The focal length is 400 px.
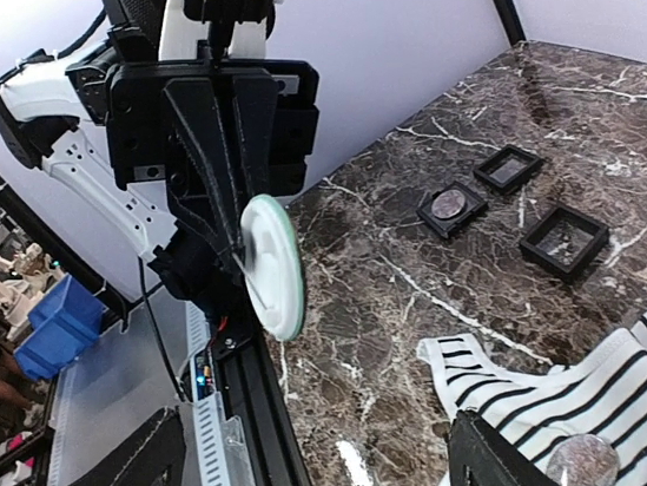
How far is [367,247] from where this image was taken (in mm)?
523

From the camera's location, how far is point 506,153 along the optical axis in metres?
0.49

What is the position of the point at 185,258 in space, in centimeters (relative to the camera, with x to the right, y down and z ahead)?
(-17.3, 2.1, 48.6)

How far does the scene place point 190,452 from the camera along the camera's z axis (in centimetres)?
42.1

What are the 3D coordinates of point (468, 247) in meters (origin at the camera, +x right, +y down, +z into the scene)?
(0.161, 0.005, 0.430)

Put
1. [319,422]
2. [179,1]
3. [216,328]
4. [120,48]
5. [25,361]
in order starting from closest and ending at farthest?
1. [179,1]
2. [120,48]
3. [319,422]
4. [216,328]
5. [25,361]

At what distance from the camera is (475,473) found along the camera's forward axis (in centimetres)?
7.8

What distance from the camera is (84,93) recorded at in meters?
0.27

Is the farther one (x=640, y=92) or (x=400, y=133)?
(x=400, y=133)

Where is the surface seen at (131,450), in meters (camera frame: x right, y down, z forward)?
(-0.039, 0.043, 0.070)

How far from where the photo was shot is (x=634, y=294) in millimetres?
281

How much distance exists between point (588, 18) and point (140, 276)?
96.1 centimetres

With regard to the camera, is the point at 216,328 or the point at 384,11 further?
the point at 384,11

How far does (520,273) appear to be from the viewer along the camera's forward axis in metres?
0.37

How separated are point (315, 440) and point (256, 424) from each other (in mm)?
82

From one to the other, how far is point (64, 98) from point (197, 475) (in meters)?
0.42

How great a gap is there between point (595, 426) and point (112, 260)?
78.0 cm

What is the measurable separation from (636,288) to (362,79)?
1.865ft

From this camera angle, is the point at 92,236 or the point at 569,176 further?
the point at 92,236

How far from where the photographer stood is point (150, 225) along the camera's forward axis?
46.7 centimetres

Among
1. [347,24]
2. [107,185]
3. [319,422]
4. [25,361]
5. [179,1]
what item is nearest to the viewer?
[179,1]

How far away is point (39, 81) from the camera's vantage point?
308 mm

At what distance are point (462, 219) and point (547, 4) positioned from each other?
0.52 metres
